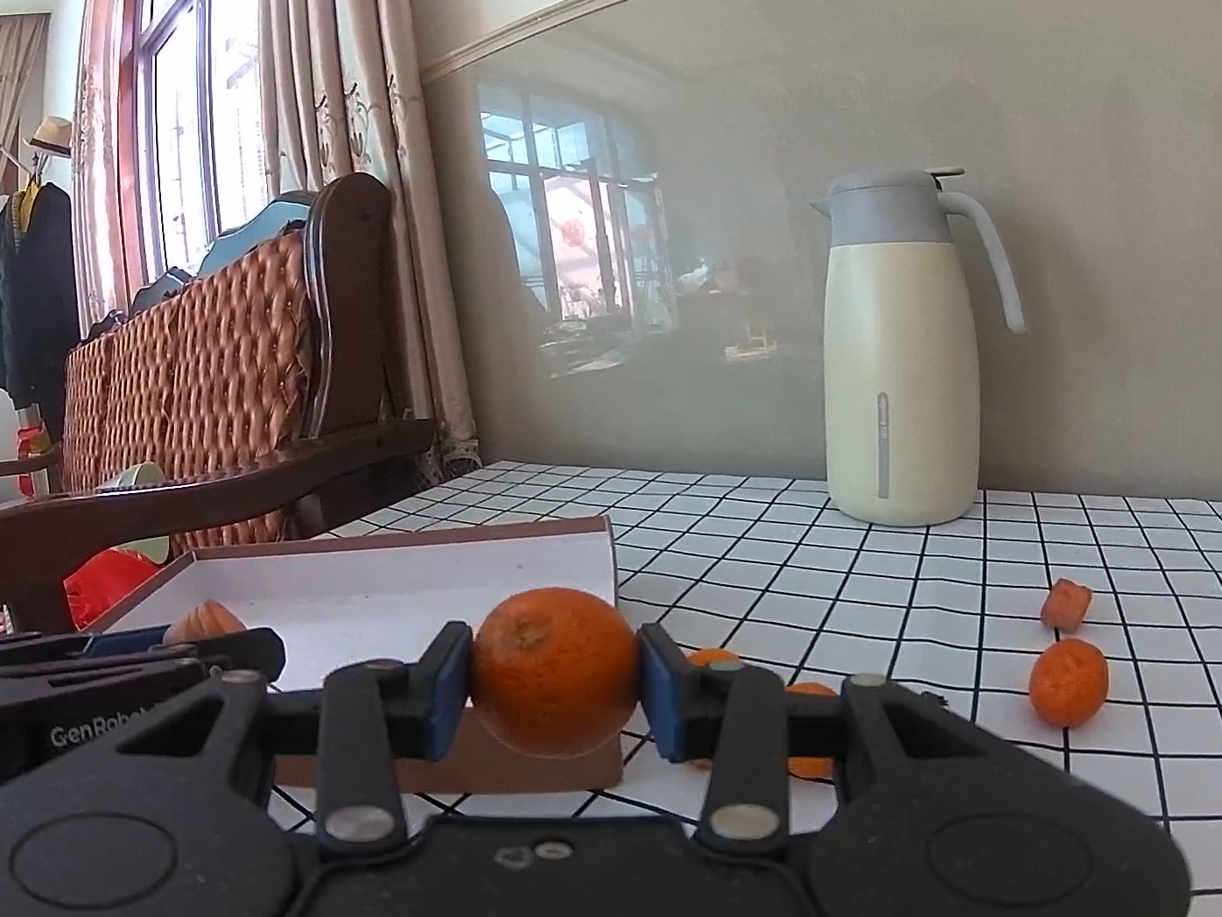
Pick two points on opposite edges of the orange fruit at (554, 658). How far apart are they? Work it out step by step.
Physical size ≈ 3.4 cm
Edge pixels: (551, 755), (557, 587)
Size in the image = √((557 − 551)² + (755 − 587)²) = 168 px
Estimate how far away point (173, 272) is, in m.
1.151
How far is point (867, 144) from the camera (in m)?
0.496
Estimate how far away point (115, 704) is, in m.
0.109
